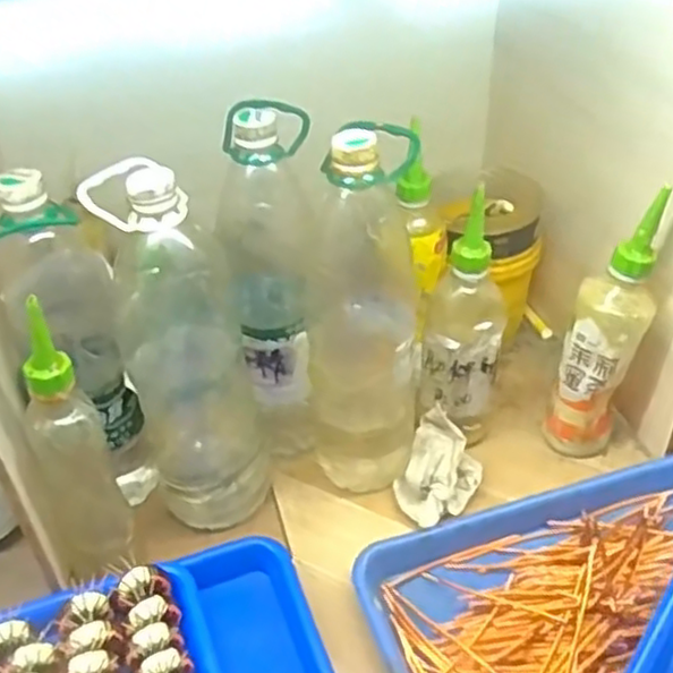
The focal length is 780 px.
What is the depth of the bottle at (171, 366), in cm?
61.8
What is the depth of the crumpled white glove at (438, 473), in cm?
68.2
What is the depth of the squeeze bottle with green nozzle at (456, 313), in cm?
67.7
